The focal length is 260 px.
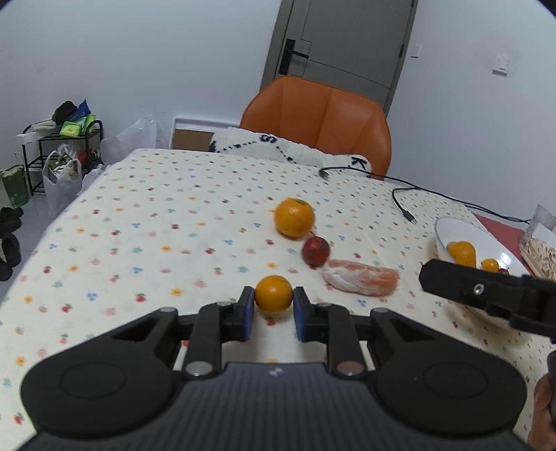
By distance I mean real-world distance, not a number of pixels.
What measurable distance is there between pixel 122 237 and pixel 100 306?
0.245 ft

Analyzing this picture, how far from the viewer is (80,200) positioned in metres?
0.216

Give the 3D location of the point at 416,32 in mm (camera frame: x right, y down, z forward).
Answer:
(930, -1313, 1122)

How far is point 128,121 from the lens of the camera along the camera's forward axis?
1.336m

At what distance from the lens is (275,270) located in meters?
0.206

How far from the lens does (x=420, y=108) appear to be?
1.211 metres

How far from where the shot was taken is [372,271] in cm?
19.4

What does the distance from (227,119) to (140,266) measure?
148.3 centimetres

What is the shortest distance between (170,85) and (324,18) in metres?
1.006

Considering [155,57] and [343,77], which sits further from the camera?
[343,77]

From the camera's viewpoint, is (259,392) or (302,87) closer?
(259,392)

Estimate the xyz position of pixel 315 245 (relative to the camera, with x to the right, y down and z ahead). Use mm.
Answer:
(34, 11, 214)

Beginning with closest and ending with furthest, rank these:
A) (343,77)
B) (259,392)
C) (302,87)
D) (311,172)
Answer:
1. (259,392)
2. (311,172)
3. (302,87)
4. (343,77)

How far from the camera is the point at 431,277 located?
0.113 meters

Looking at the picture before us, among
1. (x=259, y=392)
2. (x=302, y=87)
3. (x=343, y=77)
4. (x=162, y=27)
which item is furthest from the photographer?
(x=343, y=77)

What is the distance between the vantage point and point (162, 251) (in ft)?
0.635

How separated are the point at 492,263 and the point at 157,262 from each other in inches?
15.40

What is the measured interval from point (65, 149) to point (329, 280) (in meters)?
1.678

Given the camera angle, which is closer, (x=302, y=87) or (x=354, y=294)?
(x=354, y=294)

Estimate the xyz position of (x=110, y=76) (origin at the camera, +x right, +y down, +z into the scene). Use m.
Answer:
(-1.015, -0.962, 1.133)

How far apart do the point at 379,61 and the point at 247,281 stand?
1.754 meters

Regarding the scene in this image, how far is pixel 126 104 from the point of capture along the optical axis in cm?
126.7

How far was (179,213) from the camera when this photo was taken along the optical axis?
0.789ft
